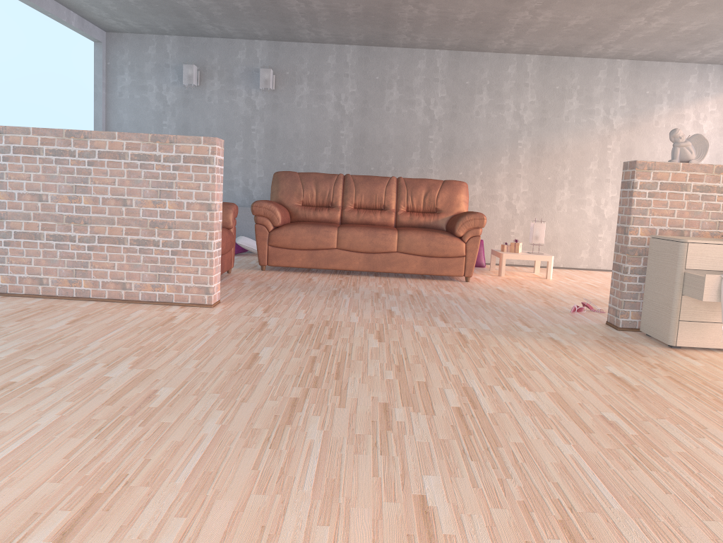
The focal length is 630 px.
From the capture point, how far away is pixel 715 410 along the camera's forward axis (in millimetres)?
2445

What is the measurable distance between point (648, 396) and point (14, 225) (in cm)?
369

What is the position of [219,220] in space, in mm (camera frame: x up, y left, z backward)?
(325, 911, -4031)

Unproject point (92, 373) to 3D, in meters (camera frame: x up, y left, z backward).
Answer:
(-0.40, 1.07, -2.48)

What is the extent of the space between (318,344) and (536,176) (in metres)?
5.09

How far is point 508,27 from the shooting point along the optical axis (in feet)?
20.3

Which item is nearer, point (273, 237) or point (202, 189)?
point (202, 189)

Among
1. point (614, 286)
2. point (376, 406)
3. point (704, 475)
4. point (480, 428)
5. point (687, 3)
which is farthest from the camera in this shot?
point (687, 3)

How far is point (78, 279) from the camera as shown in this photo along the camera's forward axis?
394 centimetres

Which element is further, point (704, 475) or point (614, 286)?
point (614, 286)

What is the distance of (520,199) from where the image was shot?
7.47 meters

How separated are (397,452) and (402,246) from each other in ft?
13.2

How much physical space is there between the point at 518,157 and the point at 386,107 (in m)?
1.67

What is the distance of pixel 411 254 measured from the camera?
5.81 m

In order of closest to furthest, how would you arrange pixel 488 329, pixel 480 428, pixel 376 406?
pixel 480 428 → pixel 376 406 → pixel 488 329

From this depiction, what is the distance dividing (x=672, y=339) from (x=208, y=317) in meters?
2.63

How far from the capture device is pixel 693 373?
2.99 metres

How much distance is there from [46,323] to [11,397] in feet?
4.00

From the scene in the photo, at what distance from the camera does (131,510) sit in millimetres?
1461

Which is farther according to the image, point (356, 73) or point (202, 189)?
point (356, 73)

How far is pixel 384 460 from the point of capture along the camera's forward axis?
1814mm

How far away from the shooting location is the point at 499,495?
5.38ft

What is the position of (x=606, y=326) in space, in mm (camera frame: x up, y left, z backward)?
(-355, -1586, -4058)
